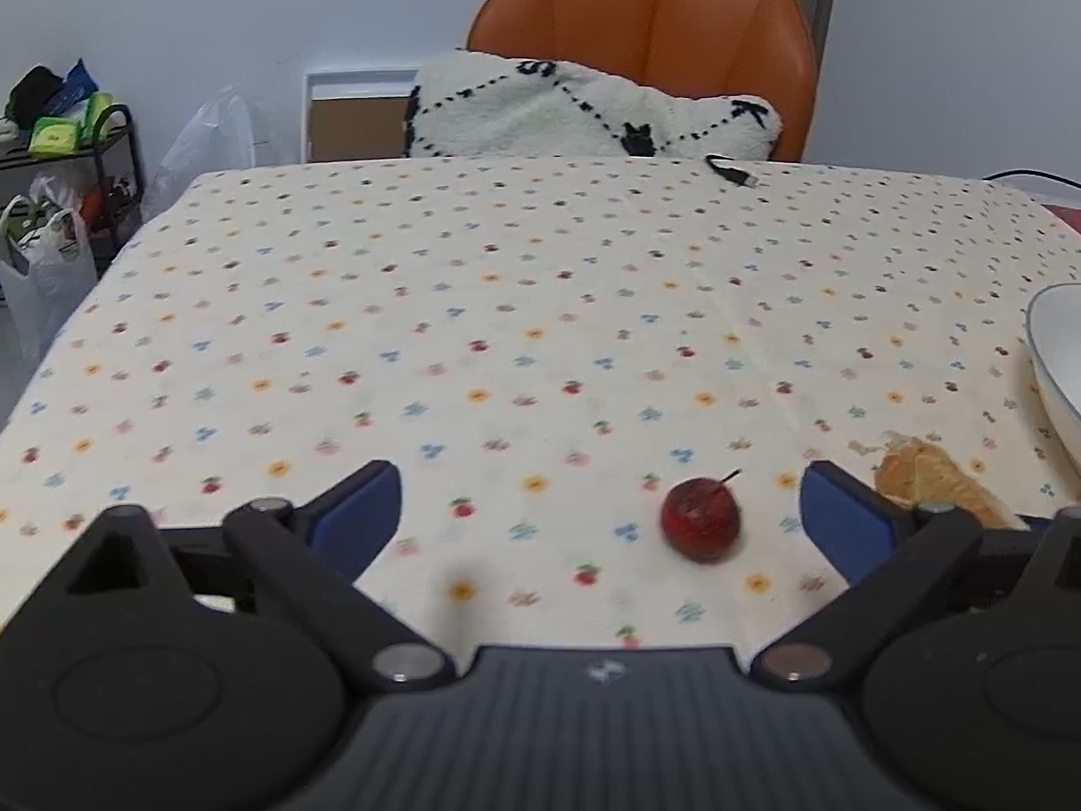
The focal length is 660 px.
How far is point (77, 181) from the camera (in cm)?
126.5
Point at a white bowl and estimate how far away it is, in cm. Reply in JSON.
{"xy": [1057, 340], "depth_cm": 28.1}
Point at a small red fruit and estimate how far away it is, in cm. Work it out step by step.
Position in the image: (700, 516)
Opposite edges: (659, 518), (741, 516)
Size in the image = sqrt((741 - 659)**2 + (518 - 516)**2) = 82 px
Physical size ~ 2.5 cm
Depth = focal length * physical size / size in the image = 660 * 2.5 / 82 = 20.1 cm
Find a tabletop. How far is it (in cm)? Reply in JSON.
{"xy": [522, 296], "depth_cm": 31.5}
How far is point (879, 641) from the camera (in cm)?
6.3
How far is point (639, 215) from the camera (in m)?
0.41
